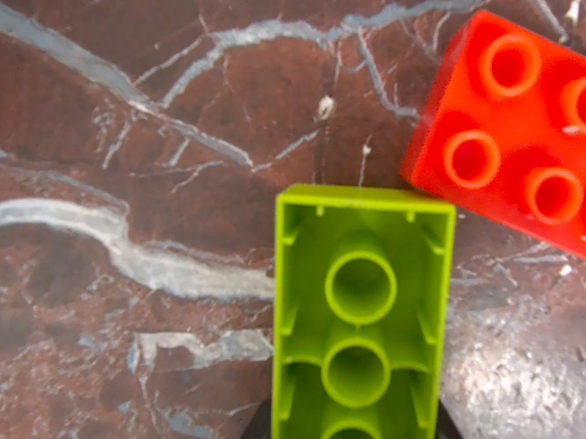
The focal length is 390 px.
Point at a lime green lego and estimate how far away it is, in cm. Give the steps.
Location: (372, 398)
Opposite edges: (275, 357), (440, 367)
Size in the image = √((440 − 275)² + (367 − 357)²) = 165 px
Physical size ≈ 3.1 cm
Distance from the camera = focal length × physical size ÷ size in the image = 390 × 3.1 ÷ 165 = 7.3 cm
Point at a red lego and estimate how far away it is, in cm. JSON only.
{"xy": [546, 143], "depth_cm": 7.3}
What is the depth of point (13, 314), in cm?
9.6
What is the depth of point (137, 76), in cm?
8.9
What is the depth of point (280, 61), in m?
0.088
